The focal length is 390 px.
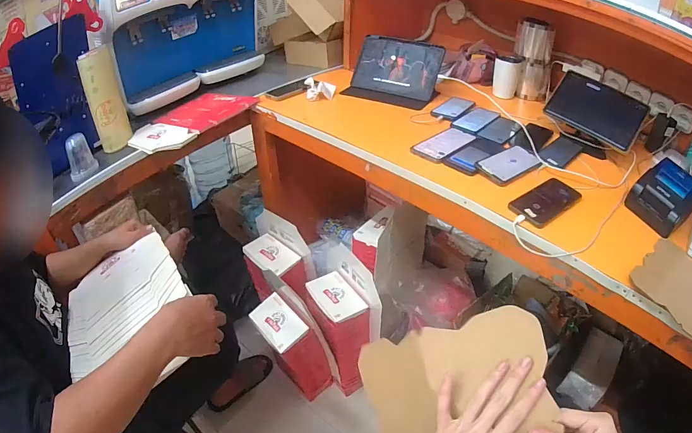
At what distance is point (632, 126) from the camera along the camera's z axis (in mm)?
786

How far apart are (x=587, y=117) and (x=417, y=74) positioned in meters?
0.503

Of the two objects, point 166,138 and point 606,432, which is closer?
point 606,432

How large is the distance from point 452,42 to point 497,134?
2.405ft

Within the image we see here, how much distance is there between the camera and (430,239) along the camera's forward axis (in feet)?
5.186

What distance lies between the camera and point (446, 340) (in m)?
0.362

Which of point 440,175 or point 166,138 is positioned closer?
point 440,175

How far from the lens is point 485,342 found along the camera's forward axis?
0.344 metres

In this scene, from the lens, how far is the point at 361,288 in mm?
1132

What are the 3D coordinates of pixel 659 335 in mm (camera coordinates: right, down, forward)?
(538, 189, 486)

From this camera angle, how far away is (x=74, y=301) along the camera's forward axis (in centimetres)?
73.7

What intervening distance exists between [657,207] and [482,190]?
15.21 inches

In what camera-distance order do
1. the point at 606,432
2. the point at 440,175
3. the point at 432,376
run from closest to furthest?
the point at 606,432, the point at 432,376, the point at 440,175

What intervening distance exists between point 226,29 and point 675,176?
1521 mm

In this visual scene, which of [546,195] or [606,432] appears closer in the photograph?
[606,432]

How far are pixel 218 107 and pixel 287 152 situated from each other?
30.5 centimetres

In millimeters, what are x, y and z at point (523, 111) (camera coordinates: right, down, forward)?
(531, -343, 1086)

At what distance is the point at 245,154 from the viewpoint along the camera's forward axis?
7.236 feet

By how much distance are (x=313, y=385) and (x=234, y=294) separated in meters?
0.505

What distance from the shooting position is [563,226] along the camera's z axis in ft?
2.056

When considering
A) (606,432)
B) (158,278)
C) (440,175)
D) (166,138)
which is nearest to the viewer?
(606,432)

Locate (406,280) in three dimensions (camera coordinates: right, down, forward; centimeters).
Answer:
(16.9, 18.1, 107.7)

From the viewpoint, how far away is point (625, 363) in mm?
995
